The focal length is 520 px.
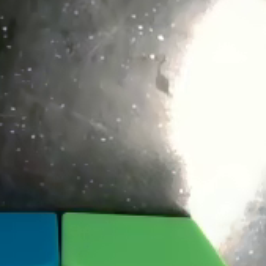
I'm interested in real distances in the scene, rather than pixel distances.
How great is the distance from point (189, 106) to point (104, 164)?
0.060ft

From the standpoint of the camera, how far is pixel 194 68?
9.3 centimetres

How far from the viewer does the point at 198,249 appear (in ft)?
0.273

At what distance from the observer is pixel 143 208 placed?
0.317 feet

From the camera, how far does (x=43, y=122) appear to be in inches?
3.54

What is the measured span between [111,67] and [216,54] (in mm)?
19

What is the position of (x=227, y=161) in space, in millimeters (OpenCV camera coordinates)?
(17, 5, 98)

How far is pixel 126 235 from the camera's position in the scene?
3.39 inches

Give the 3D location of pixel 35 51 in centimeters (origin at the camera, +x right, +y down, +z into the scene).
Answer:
(-1.7, -1.4, 8.7)

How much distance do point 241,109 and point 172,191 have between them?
0.019 meters

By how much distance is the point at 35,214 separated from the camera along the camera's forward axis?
92 millimetres

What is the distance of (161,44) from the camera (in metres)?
0.091

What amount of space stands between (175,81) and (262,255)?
0.126ft

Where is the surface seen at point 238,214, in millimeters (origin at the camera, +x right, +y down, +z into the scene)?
(19, 15, 100)

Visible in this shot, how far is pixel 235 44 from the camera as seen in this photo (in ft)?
0.307

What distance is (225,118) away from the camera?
0.315 ft
